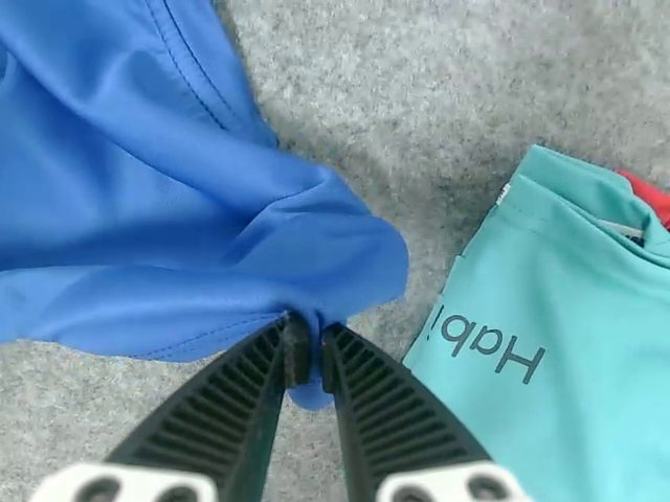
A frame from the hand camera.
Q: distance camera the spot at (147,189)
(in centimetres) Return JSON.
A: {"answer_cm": 20.0}
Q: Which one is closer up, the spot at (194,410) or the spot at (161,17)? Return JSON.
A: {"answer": "spot at (194,410)"}
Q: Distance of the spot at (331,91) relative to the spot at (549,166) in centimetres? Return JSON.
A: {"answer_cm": 9.8}
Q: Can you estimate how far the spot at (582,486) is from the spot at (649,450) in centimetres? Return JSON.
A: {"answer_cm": 3.3}
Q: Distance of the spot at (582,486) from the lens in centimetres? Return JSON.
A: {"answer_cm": 21.3}
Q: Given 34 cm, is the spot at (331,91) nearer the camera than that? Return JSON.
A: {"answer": true}
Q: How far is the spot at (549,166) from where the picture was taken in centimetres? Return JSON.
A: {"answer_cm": 19.6}
